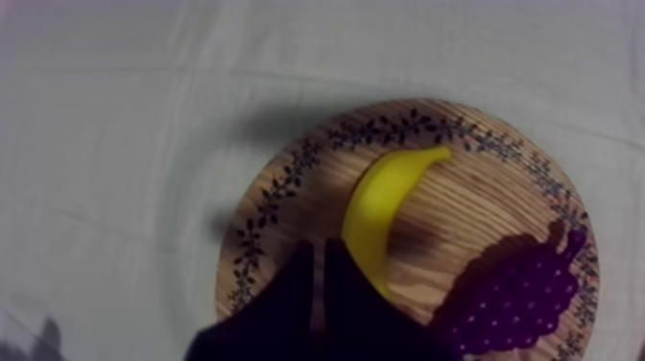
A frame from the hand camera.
Hey, which is nearer the camera, pixel (32,251) or the banana @ (384,211)?
Answer:
banana @ (384,211)
Can you tell how far pixel (58,220) is from the camera? (Unit: mm) Number only.
Answer:
326
How far off is pixel (143,254) from whoever took this picture? (Unit: mm) Number only.
Answer:
308
